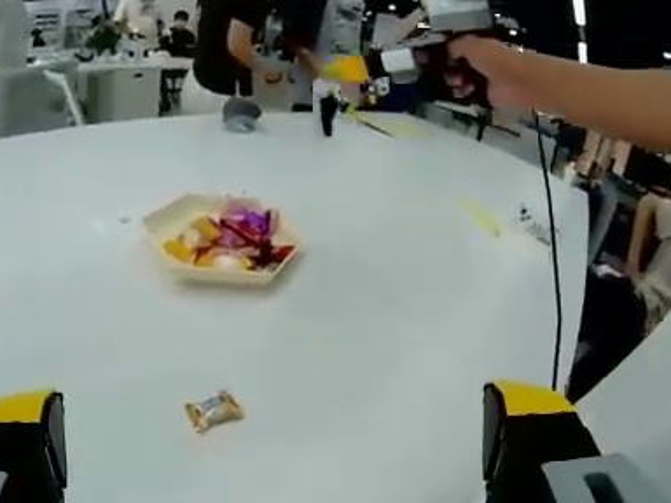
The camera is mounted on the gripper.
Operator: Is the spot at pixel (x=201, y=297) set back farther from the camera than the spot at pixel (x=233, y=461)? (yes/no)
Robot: yes
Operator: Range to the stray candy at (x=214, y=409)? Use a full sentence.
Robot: Judging by eye, the stray candy at (x=214, y=409) is 10.6 inches from the camera.
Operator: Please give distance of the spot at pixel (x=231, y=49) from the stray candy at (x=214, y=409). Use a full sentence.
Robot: As the crow flies, the spot at pixel (x=231, y=49) to the stray candy at (x=214, y=409) is 46.6 inches.
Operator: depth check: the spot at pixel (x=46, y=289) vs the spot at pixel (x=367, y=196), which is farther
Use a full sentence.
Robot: When the spot at pixel (x=46, y=289) and the spot at pixel (x=367, y=196) are compared by camera distance, the farther is the spot at pixel (x=367, y=196).
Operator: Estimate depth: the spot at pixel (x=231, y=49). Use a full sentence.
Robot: The spot at pixel (x=231, y=49) is at a depth of 42.9 inches.
